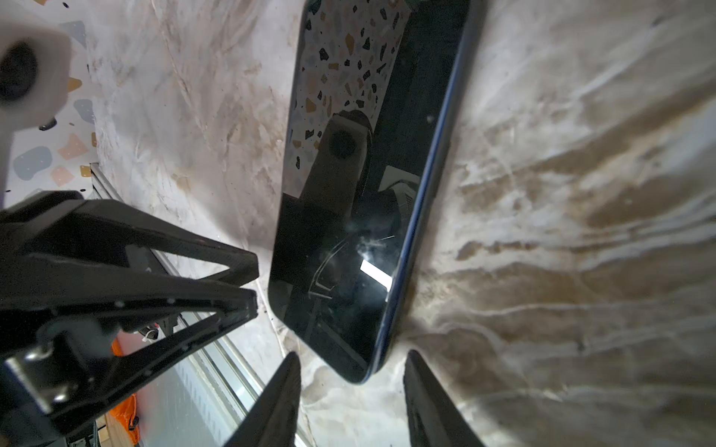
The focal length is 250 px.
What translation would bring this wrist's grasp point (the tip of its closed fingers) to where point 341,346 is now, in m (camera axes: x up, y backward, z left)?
(-0.004, -0.023, 0.005)

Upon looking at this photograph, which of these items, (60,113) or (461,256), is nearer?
(461,256)

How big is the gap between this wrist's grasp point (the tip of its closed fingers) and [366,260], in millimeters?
37

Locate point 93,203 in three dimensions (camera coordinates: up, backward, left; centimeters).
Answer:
(0.8, -11.8, 12.3)

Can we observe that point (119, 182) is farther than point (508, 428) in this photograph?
Yes

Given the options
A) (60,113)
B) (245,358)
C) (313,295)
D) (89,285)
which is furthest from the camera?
(60,113)

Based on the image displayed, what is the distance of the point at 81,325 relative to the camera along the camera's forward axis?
94 mm

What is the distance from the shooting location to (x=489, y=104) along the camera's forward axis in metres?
0.080

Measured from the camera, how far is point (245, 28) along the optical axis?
14.9cm

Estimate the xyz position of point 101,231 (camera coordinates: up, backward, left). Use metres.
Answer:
(-0.004, -0.114, 0.115)

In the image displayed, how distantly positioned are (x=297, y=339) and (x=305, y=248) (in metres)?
0.067

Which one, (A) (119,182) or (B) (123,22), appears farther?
(A) (119,182)

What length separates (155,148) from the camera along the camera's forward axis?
0.869 feet

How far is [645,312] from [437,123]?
74 mm

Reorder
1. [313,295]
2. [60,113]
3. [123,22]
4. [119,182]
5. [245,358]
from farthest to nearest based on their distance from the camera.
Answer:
[60,113] > [119,182] > [123,22] > [245,358] > [313,295]

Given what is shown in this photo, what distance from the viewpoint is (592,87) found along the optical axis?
6.6 cm

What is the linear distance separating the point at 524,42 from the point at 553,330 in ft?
0.269

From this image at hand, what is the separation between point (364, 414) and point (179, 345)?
0.315 feet

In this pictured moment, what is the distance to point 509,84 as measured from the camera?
0.077 metres

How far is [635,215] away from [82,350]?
185mm

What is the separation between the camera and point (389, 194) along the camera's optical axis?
9.7 centimetres

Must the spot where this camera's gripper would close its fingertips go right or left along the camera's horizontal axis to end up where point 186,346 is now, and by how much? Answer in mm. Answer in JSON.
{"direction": "left", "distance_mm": 75}

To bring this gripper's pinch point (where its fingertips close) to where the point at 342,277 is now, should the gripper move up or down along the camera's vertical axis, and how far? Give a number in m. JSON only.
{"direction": "up", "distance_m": 0.027}

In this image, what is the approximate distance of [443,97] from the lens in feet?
0.268

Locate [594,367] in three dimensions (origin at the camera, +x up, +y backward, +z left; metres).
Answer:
(-0.040, -0.073, -0.071)

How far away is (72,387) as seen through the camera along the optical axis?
9.5 centimetres

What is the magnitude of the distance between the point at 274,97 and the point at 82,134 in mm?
571
